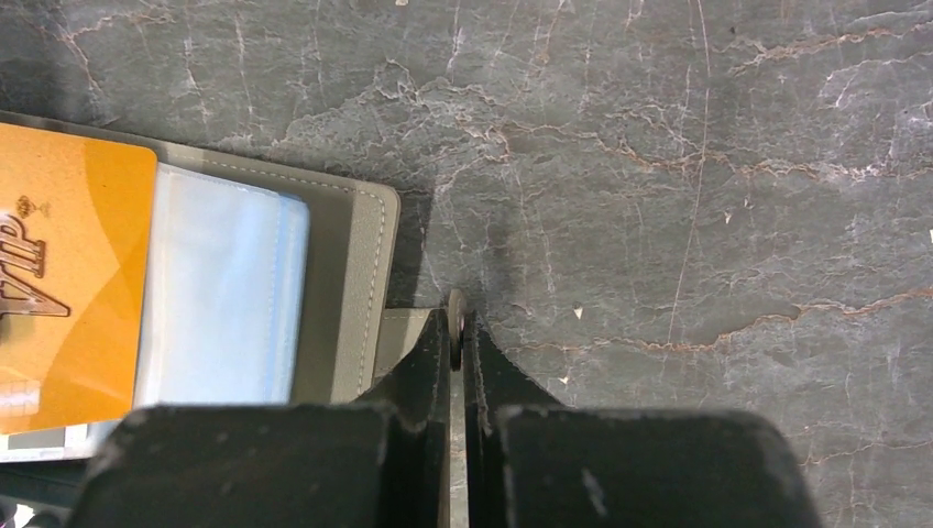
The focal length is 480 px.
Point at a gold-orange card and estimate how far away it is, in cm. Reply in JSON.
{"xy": [76, 180], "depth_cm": 12.2}
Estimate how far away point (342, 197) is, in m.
0.146
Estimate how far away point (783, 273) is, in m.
0.159
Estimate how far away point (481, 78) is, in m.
0.142
